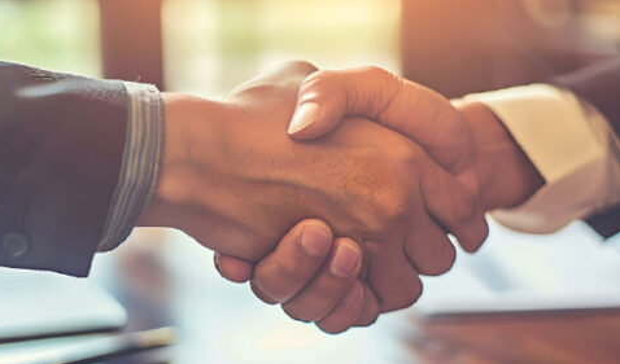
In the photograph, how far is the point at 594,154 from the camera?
1014 millimetres

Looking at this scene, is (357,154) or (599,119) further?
(599,119)

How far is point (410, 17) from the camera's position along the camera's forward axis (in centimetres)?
365

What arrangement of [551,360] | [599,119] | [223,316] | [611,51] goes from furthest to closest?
1. [611,51]
2. [599,119]
3. [223,316]
4. [551,360]

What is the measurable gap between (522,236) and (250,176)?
0.43 metres

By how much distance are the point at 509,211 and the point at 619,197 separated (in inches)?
5.0

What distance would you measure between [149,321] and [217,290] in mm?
127

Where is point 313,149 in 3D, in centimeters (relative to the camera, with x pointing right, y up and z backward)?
(0, 3, -85)

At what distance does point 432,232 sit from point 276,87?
210 mm

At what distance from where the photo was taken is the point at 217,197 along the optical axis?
0.83 metres

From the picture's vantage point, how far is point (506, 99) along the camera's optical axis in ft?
3.38

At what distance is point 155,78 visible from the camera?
11.4 ft

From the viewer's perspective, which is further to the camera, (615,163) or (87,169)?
(615,163)

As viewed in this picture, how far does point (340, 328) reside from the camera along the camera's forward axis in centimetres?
79

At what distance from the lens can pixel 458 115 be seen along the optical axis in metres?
0.95

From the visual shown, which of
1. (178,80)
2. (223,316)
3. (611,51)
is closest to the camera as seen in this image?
(223,316)

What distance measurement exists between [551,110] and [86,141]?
55 cm

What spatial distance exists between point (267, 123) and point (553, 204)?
361mm

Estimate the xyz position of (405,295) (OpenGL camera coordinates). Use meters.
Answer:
(0.09, -0.11, -0.84)

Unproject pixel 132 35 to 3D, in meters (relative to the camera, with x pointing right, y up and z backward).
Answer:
(-0.66, 0.55, -3.41)

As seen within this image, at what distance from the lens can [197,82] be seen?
364 cm

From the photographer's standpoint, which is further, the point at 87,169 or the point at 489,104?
the point at 489,104

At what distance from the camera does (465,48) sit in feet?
11.8
